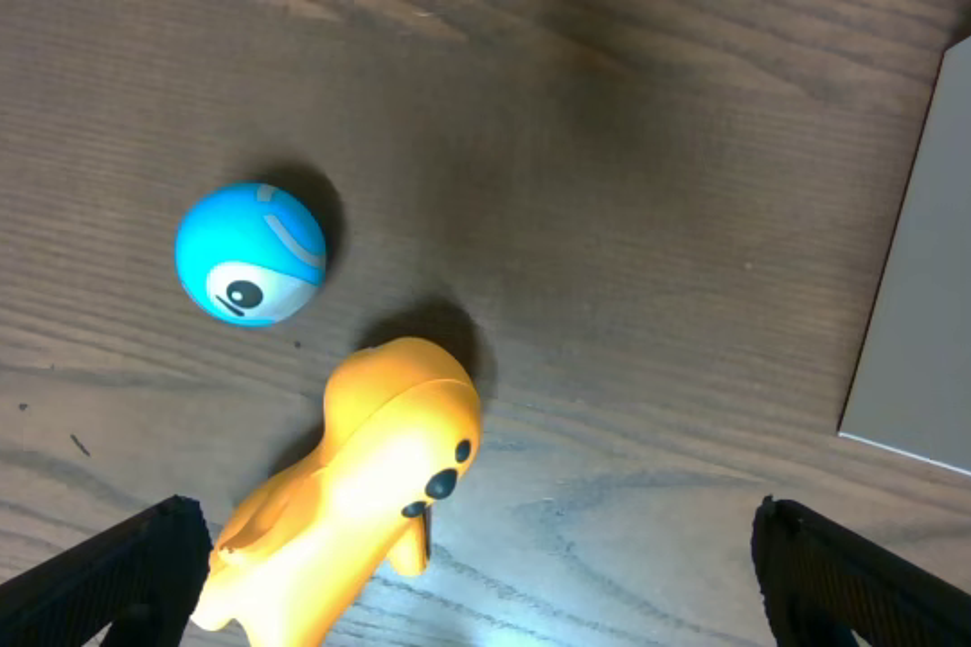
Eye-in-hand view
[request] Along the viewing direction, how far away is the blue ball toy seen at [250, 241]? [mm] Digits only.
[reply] 218
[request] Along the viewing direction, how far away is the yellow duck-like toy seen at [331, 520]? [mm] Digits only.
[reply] 210
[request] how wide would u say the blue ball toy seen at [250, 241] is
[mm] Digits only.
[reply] 55
